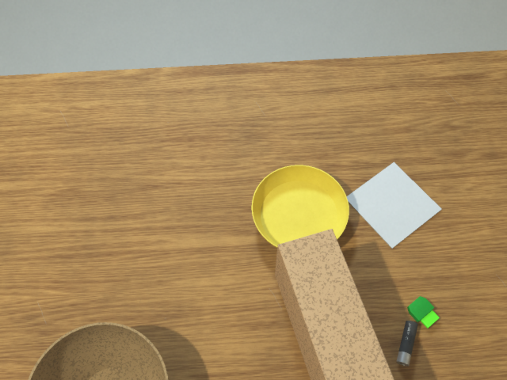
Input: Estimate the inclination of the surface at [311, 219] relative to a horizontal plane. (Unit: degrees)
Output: Around 0 deg.
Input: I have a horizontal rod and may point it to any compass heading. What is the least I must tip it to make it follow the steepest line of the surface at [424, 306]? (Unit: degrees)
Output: Around 0 deg.
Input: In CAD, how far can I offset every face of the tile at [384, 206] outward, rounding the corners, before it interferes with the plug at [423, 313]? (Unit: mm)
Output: Around 68 mm.
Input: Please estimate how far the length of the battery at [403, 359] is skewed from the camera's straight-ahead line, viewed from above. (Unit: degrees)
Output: Around 20 deg.
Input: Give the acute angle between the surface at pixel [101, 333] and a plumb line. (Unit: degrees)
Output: Around 21 deg.
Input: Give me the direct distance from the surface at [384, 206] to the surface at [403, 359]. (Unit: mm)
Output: Around 198 mm.
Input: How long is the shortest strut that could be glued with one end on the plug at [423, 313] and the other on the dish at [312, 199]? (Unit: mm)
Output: Around 115 mm.
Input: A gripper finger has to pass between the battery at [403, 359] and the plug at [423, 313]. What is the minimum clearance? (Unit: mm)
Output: Around 5 mm.
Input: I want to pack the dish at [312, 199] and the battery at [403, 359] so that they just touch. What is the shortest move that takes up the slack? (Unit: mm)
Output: Around 124 mm.
